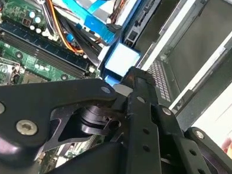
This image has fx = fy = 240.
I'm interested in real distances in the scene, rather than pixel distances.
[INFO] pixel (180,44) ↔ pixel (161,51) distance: 34 mm.
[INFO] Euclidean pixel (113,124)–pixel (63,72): 279 mm.
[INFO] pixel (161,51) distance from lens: 362 mm.
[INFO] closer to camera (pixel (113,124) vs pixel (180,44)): Pixel (113,124).
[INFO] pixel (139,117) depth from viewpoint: 98 mm.
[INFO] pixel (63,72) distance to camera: 372 mm.
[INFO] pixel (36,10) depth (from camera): 326 mm.
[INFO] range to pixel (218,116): 421 mm.
